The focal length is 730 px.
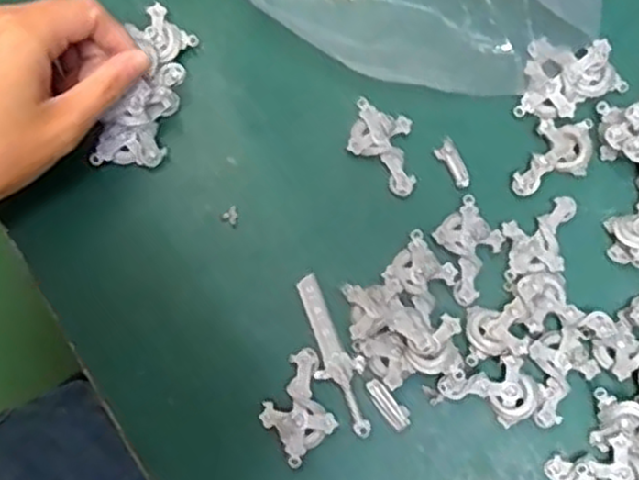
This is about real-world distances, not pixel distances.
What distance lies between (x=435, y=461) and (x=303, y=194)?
0.466ft

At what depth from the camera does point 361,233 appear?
35.8 centimetres

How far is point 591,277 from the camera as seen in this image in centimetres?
35.3

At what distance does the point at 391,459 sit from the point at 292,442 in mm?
46

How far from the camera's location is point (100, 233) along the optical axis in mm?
356

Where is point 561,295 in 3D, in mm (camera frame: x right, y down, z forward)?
(116, 27, 348)

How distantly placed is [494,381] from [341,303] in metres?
0.080

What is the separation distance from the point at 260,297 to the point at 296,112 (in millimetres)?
97

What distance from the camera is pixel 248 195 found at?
36.5 cm

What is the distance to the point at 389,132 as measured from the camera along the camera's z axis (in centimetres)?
36.4

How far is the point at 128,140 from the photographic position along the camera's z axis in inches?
14.21

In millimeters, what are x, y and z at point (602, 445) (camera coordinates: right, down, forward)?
(131, 95, 338)

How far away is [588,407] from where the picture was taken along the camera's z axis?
0.342 m

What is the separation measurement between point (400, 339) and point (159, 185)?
5.54 inches

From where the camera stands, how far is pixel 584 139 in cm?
36.1

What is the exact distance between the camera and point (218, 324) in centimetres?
34.9

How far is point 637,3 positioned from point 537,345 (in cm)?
19.5

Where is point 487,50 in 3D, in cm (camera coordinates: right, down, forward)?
(8.3, -9.4, 35.8)
